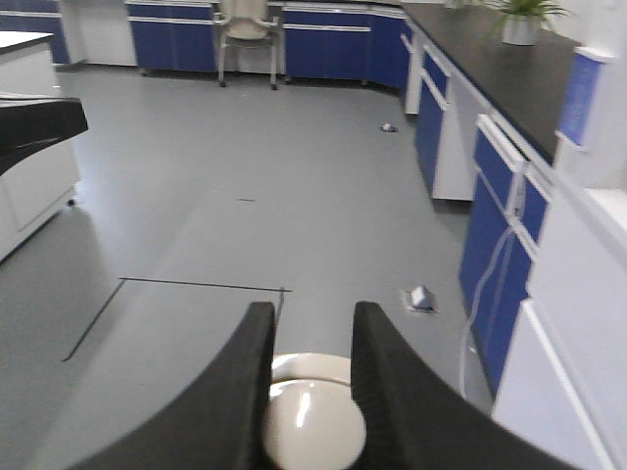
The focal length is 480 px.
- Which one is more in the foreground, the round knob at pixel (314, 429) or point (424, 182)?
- The round knob at pixel (314, 429).
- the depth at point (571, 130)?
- Roughly 0.62 m.
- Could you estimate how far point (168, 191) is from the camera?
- Roughly 2.46 m.
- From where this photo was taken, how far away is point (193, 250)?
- Roughly 1.97 m.
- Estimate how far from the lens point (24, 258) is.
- Roughly 1.90 m.
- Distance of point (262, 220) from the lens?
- Roughly 2.20 m.
